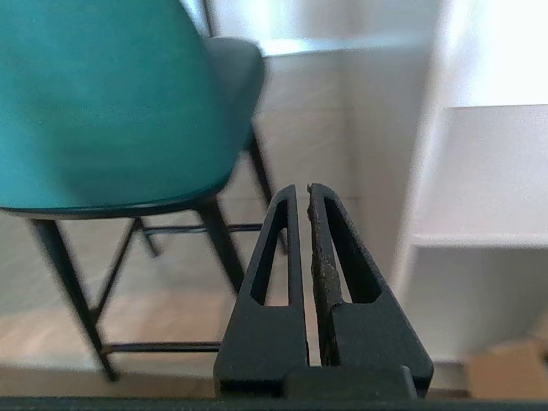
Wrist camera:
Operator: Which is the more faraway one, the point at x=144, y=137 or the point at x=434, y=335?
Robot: Comparing how far the point at x=144, y=137 and the point at x=434, y=335 are from the camera, the farther is the point at x=434, y=335.
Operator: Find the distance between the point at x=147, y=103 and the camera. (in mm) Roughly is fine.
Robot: The distance between the lens and the point at x=147, y=103 is 326 mm.
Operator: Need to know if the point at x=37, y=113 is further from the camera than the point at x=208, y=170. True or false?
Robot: False
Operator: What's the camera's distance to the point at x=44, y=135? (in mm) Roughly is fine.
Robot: The point at x=44, y=135 sits 343 mm from the camera.
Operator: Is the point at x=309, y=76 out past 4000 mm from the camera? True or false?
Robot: False
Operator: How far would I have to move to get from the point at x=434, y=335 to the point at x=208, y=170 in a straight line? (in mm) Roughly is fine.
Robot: The point at x=434, y=335 and the point at x=208, y=170 sit about 466 mm from each other.
